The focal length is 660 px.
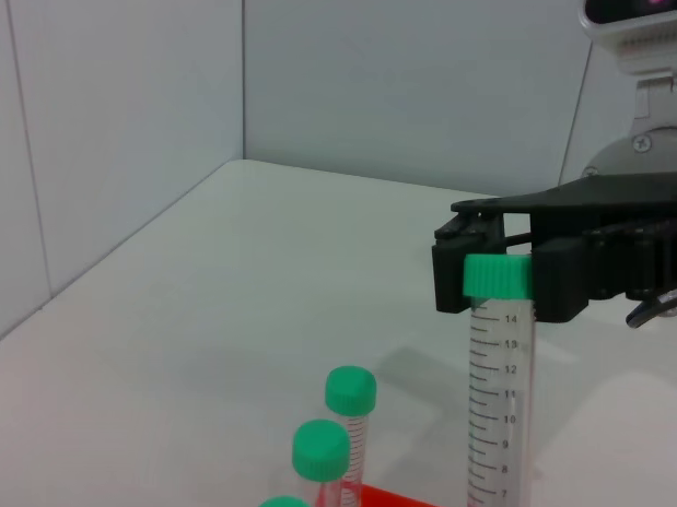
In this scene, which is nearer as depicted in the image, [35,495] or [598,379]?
[35,495]

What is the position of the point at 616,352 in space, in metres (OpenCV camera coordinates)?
(0.210, 0.075, 0.512)

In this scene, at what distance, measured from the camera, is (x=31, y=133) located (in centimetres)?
45.9

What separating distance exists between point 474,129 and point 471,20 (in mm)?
116

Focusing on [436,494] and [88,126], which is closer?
[436,494]

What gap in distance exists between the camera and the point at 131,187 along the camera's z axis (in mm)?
598

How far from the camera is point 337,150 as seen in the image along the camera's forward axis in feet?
2.64

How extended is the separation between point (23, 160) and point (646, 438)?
449 millimetres

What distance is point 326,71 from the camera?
0.77 m

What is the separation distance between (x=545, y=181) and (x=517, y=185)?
0.03 metres

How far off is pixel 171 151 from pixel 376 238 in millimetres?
220

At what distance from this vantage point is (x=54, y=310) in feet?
1.64

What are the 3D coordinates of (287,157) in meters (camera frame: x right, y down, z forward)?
(-0.064, -0.119, 0.826)

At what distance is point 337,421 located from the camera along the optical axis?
0.27 m

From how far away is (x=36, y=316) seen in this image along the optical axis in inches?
19.35

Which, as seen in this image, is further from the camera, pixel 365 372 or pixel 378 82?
pixel 378 82

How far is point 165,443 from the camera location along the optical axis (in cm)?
39.0

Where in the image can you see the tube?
(492, 407)
